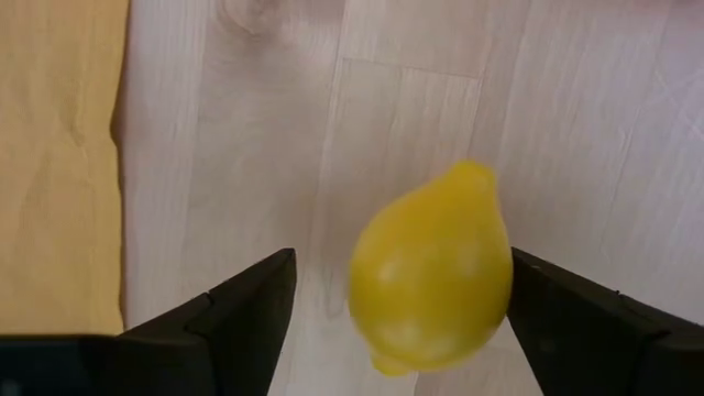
The distance between the lens and the yellow lemon @ (432,270) is 3.5 in.
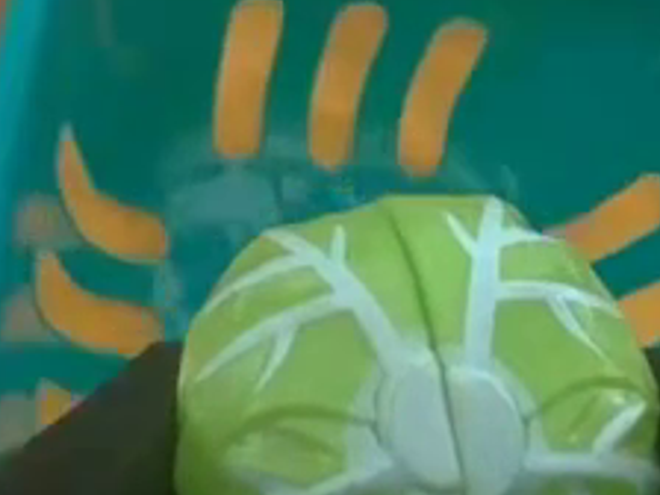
The distance between the lens and the round green cabbage @ (422,440) is 3.2 in.
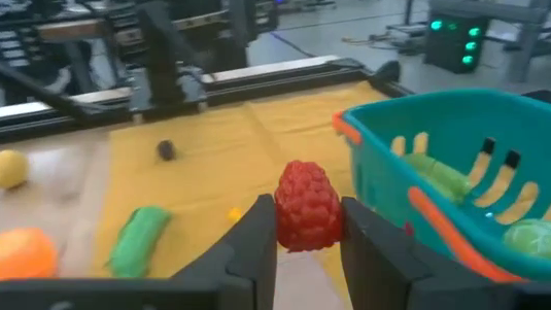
The distance between the lens and the red berry @ (304,204) is 4.0 in.
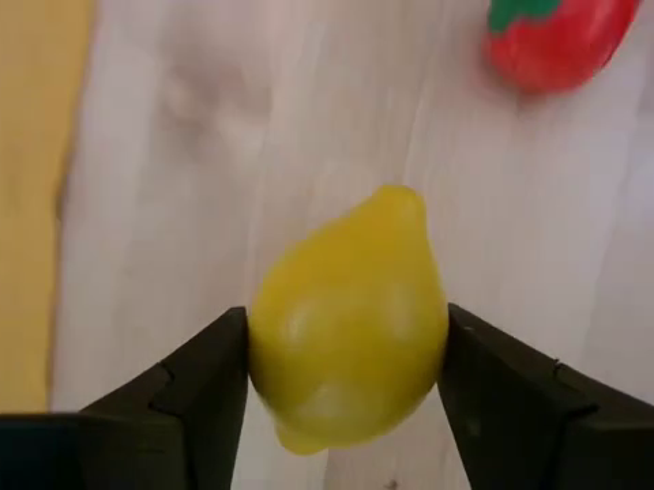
The distance between the lens and the yellow toy lemon @ (349,320) is 3.3 in.
